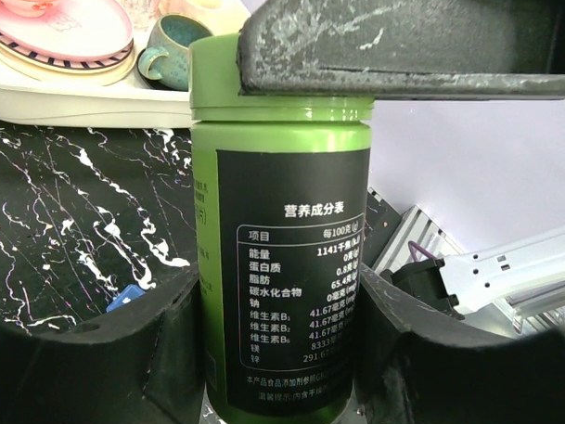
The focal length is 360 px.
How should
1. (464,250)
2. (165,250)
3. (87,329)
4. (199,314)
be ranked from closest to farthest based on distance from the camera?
(87,329) → (199,314) → (165,250) → (464,250)

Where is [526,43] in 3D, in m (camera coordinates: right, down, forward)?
(0.059, -0.041, 0.086)

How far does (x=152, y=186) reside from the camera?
19.24 inches

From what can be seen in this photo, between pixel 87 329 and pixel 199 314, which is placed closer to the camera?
pixel 87 329

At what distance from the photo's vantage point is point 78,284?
38.2 cm

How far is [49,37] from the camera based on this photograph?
0.499 meters

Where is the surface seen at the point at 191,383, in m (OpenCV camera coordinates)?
(-0.027, 0.051, 0.106)

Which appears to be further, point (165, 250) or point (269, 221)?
point (165, 250)

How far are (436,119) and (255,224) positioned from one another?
2.144 feet

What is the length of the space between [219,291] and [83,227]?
38.3 cm

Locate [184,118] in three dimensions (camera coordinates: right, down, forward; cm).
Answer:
(-14.7, -14.0, 54.2)

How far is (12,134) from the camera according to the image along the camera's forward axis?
1.432 ft

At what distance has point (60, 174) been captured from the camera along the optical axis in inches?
17.25

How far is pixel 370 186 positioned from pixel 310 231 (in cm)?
72.7

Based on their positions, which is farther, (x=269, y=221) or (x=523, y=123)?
(x=523, y=123)

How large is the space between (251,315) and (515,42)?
0.094m

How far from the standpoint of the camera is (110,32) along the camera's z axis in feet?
1.851

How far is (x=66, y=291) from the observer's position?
1.223 feet

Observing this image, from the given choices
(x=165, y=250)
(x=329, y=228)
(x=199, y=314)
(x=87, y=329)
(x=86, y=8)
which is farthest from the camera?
(x=86, y=8)

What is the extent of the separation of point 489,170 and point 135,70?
2.070 ft

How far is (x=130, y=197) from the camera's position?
1.527ft

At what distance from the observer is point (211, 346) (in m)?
0.106

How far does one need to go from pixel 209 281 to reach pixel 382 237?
1.979 ft
